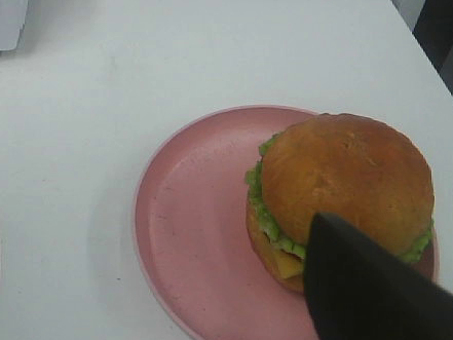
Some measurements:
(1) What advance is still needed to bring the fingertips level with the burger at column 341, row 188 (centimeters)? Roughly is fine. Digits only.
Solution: 14
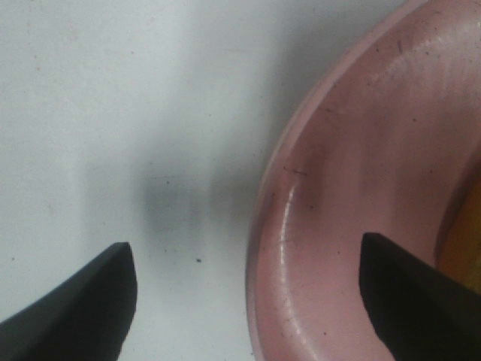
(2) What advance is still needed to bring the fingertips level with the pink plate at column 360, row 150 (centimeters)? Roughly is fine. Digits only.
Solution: 4
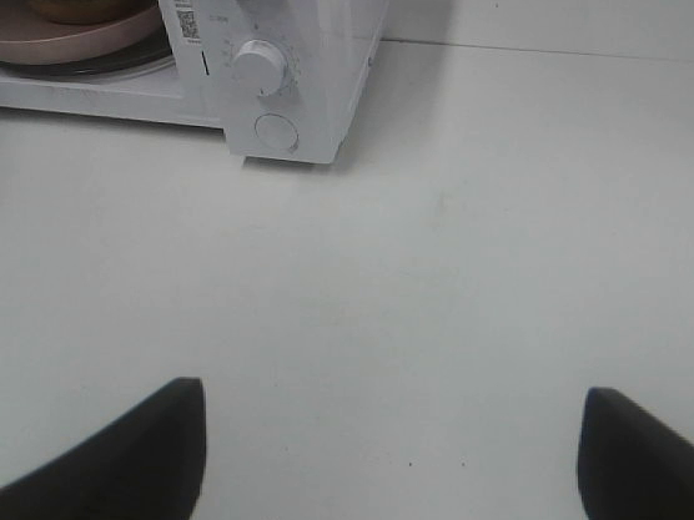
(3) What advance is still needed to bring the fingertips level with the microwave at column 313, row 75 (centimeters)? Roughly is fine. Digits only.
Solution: 39
